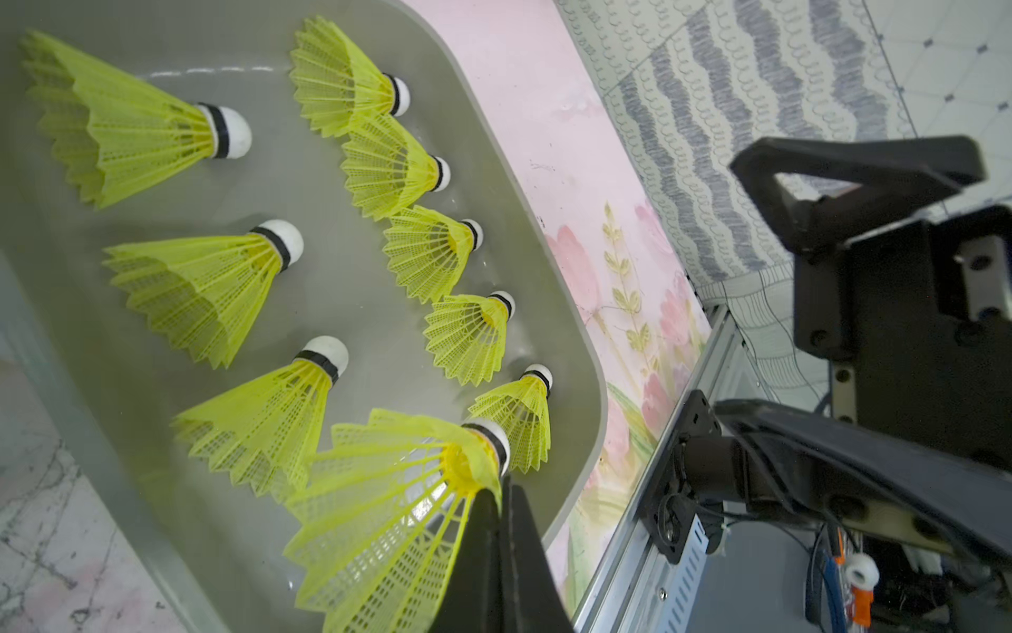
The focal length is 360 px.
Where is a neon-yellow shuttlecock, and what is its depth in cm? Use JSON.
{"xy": [195, 284], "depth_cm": 15.0}
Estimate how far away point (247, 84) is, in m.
0.230
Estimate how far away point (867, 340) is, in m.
0.156
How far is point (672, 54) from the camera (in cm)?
51.1
